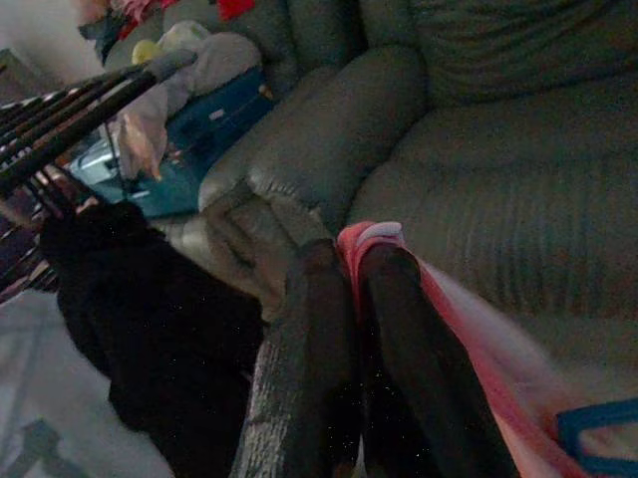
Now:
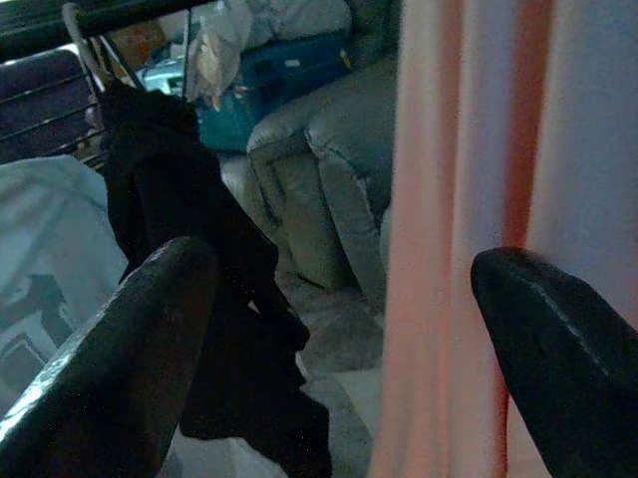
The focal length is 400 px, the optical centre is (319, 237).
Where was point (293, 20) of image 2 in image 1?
[205, 74]
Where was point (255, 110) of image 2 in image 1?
[195, 168]
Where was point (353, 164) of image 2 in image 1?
[300, 199]
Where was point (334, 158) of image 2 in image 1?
[281, 198]
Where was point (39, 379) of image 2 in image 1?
out of view
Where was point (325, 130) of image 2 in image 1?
[265, 174]
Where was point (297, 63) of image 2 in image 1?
[221, 112]
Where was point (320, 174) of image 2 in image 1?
[275, 213]
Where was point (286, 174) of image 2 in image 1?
[244, 221]
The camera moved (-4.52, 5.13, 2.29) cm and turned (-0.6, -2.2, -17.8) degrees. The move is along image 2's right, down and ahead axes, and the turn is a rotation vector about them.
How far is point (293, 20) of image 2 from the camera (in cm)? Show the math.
In image 1: (205, 74)
Lens distortion: small
Corrected for the turn = (205, 74) rotated by (0.6, 2.2, 17.8) degrees = (276, 46)
Parallax in y = 46 - 20 = 26 px
Pixels from centre = 46 - 237 = -191 px
Depth = (focal length * move down - pixels from centre * move ahead) / parallax = (400 * 5.13 - (-191) * 2.29) / 26 = (2052 - (-437.39)) / 26 = 2489.39 / 26 = 95.7 cm
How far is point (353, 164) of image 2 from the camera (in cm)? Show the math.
In image 1: (300, 199)
Lens distortion: small
Corrected for the turn = (300, 199) rotated by (0.6, 2.2, 17.8) degrees = (328, 193)
Parallax in y = 193 - 164 = 29 px
Pixels from centre = 193 - 237 = -44 px
Depth = (focal length * move down - pixels from centre * move ahead) / parallax = (400 * 5.13 - (-44) * 2.29) / 29 = (2052 - (-100.76)) / 29 = 2152.76 / 29 = 74.2 cm
